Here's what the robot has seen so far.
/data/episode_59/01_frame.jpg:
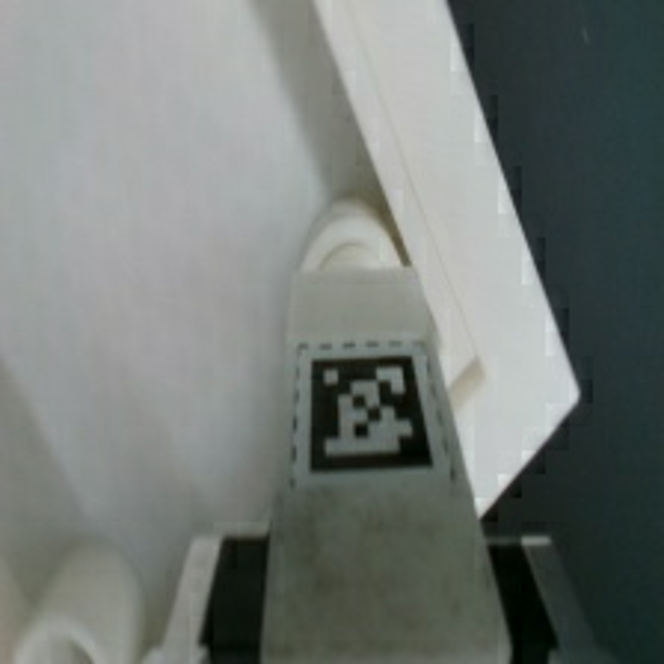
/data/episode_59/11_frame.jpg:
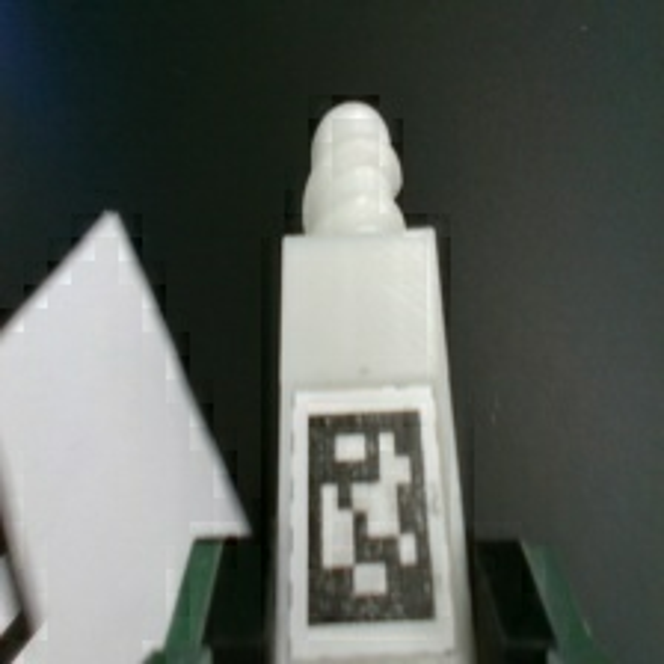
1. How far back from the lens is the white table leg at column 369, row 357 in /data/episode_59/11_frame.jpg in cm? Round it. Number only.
8
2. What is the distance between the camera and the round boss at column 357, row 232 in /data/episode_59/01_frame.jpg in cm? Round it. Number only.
14
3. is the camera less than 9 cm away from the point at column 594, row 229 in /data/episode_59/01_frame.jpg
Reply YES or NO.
NO.
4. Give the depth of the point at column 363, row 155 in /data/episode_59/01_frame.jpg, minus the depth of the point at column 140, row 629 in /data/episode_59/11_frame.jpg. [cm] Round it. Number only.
4
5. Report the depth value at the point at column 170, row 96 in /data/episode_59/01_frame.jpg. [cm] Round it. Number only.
15
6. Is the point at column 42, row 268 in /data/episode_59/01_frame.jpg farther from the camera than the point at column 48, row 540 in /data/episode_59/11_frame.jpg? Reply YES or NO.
YES.
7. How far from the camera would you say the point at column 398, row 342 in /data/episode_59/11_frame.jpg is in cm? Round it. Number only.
8
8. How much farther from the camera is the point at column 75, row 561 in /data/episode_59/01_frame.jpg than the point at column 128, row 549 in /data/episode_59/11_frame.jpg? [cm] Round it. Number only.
4
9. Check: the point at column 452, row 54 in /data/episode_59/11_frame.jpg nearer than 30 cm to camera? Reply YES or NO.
YES.
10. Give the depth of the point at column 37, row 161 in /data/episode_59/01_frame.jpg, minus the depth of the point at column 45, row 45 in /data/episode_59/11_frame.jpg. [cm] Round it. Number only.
-3
